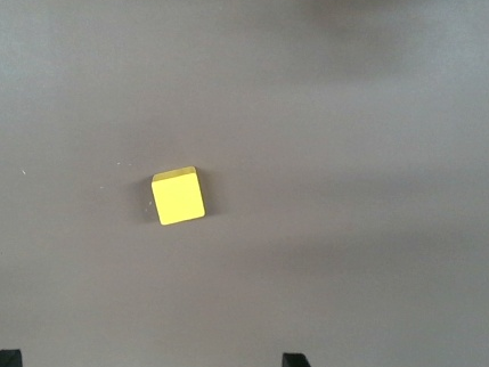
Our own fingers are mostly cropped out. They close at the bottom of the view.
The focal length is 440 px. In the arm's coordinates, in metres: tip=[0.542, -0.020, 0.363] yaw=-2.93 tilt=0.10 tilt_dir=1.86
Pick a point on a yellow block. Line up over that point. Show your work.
Yellow block: at (176, 189)
Spot straight below the gripper: (169, 197)
Offset right in the picture ≈ 0.007 m
Offset up in the picture ≈ 0.009 m
Picture right, in the arm's axes = (cos(yaw), sin(yaw)) = (cos(-2.93), sin(-2.93)) = (-0.978, -0.210)
Picture up, in the arm's axes = (-sin(yaw), cos(yaw)) = (0.210, -0.978)
Move = offset right × picture right + offset up × picture up = 0.007 × (-0.978, -0.210) + 0.009 × (0.210, -0.978) = (-0.005, -0.010) m
Goal = tip + move = (0.542, -0.020) + (-0.005, -0.010) = (0.537, -0.030) m
Distance to move = √((-0.005)² + (-0.010)²) = 0.011 m
Already lined up (within 0.02 m)? 0.011 < 0.02, so yes
